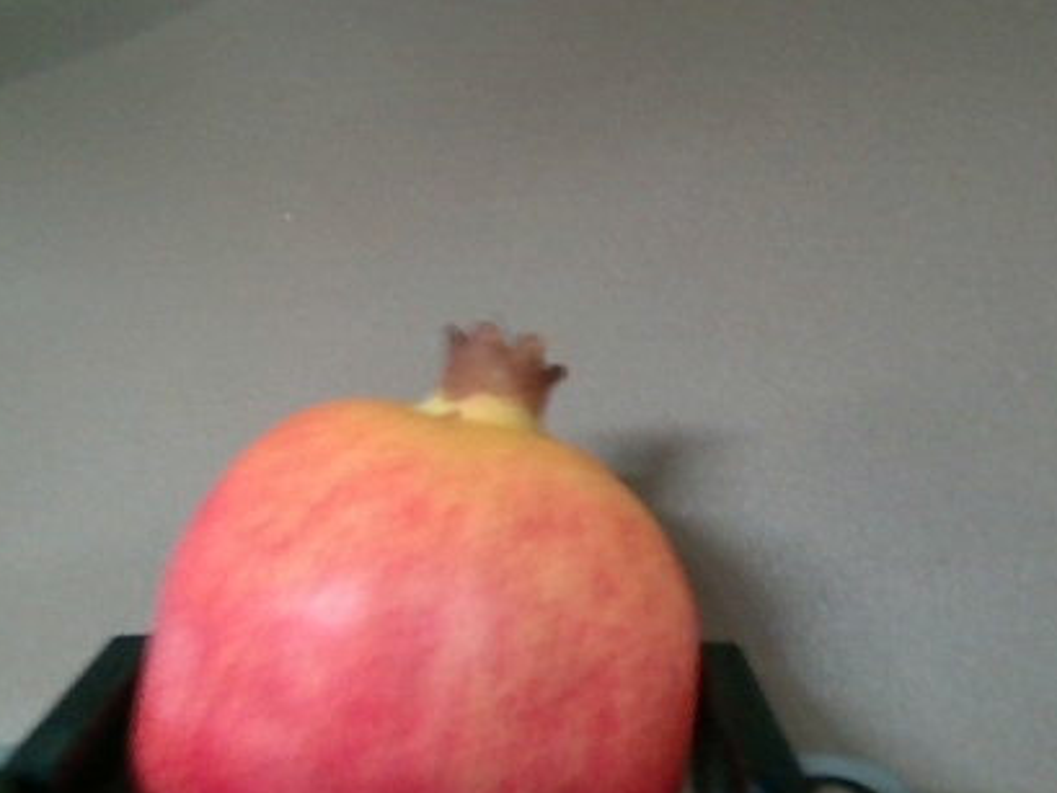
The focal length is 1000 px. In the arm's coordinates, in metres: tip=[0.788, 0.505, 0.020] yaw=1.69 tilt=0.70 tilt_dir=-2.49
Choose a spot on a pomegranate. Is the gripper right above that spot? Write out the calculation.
Pomegranate: at (419, 693)
Where the gripper would land: (437, 672)
Gap right in the image ≈ 0.023 m
Gap up in the image ≈ -0.009 m
Image right, in the arm's axes = (cos(yaw), sin(yaw)) = (cos(1.69), sin(1.69)) = (-0.119, 0.993)
Image up, in the arm's axes = (-sin(yaw), cos(yaw)) = (-0.993, -0.119)
Move = gap right × image right + gap up × image up = 0.023 × (-0.119, 0.993) + (-0.009) × (-0.993, -0.119) = (0.006, 0.024) m
New position = tip + move = (0.788, 0.505) + (0.006, 0.024) = (0.794, 0.529) m
Length of the move = √(0.006² + 0.024²) = 0.025 m
Lined up (within 0.02 m)? 0.025 ≥ 0.02, so no
